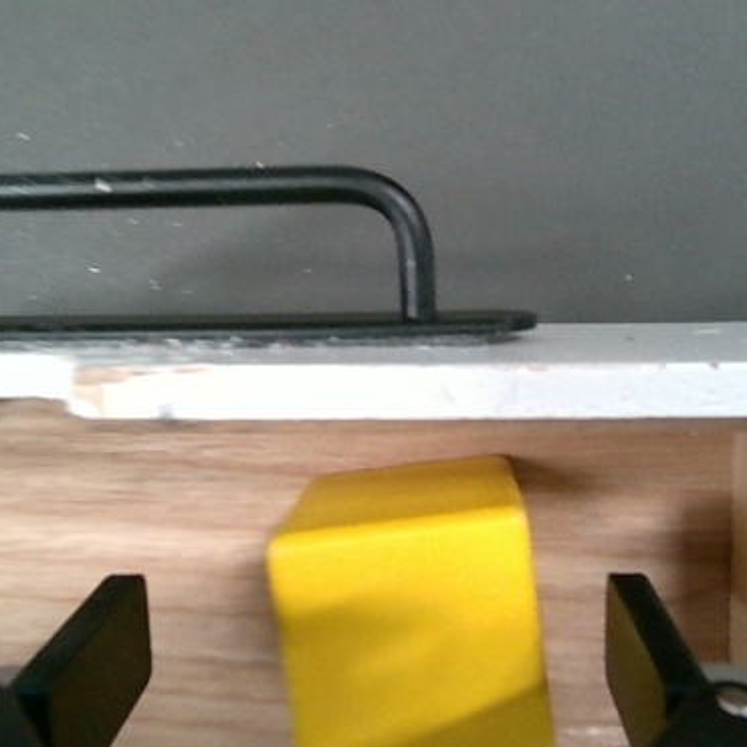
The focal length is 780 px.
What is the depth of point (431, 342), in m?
0.154
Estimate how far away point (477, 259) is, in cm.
30.2
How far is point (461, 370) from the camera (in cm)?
12.6
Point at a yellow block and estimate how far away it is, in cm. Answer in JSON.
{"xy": [400, 566], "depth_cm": 15.1}
